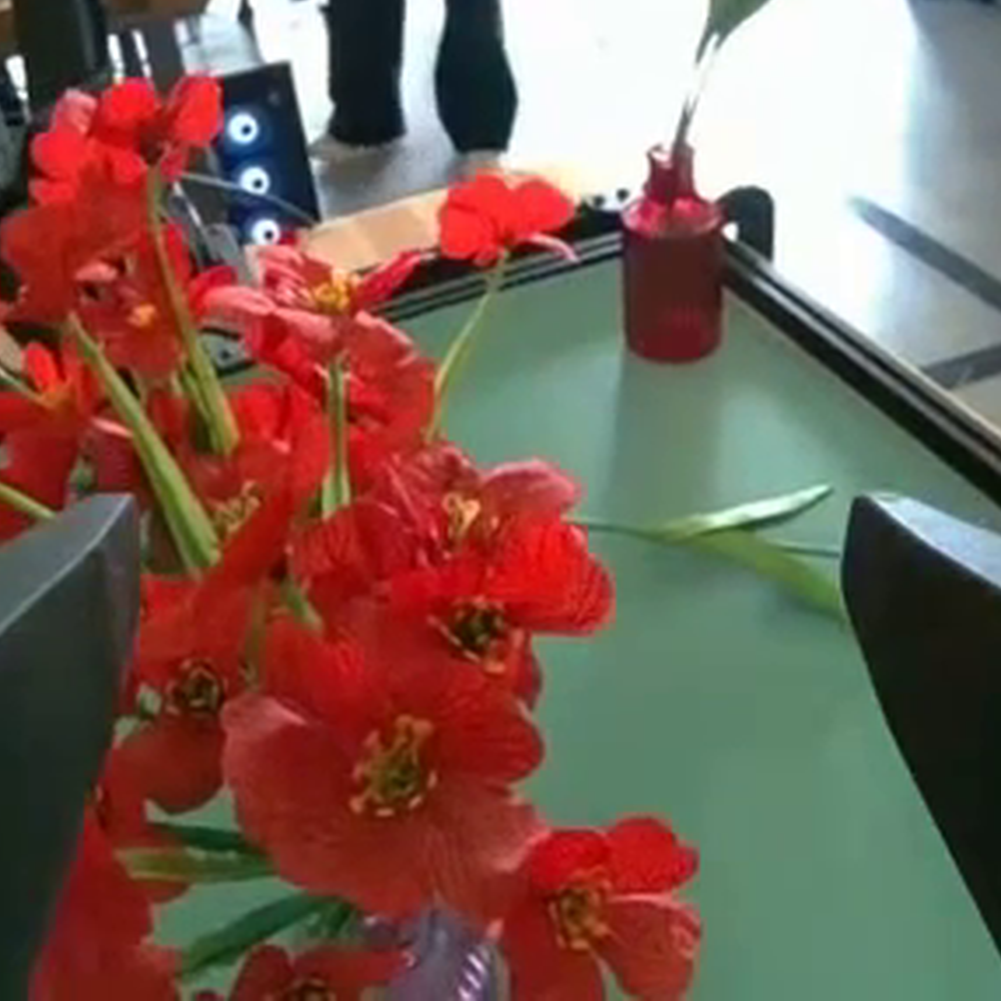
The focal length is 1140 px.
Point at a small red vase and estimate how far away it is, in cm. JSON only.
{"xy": [673, 218], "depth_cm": 65.0}
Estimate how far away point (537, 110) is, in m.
3.167
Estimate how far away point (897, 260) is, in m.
2.301
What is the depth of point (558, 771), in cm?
46.9
